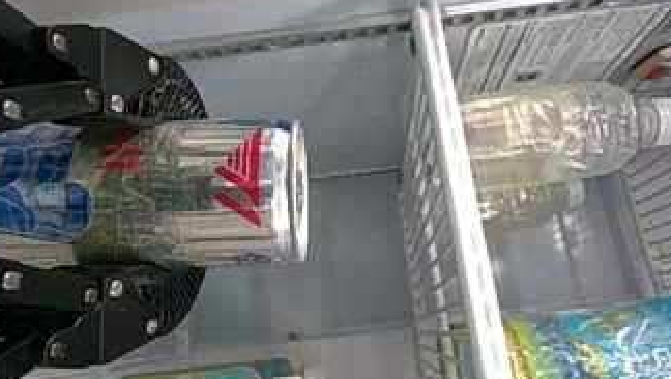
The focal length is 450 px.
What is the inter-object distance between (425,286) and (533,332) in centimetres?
19.7

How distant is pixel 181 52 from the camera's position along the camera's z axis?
30.0 centimetres

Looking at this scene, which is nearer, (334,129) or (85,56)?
(85,56)

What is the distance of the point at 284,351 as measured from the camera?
0.525 meters

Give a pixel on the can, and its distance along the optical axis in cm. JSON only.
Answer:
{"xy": [249, 193], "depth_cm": 14.3}

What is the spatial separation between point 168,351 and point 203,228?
0.438m

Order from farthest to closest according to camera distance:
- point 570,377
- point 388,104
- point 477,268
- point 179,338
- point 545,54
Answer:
point 179,338 > point 388,104 > point 545,54 > point 570,377 > point 477,268

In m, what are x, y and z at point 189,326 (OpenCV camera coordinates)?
(-0.176, 0.166, 0.548)

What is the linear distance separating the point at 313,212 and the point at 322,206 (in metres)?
0.013

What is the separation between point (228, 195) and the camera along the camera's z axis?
143 mm

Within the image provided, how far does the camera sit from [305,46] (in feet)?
1.002

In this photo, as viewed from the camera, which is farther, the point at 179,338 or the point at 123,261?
the point at 179,338

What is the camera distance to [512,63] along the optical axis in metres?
0.352

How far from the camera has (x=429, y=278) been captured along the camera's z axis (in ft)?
1.261

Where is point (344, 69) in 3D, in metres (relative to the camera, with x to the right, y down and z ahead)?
(0.007, -0.090, 0.336)

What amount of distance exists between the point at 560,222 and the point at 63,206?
55.5cm

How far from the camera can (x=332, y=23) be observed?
0.943 ft

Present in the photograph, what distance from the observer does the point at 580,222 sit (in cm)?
55.2
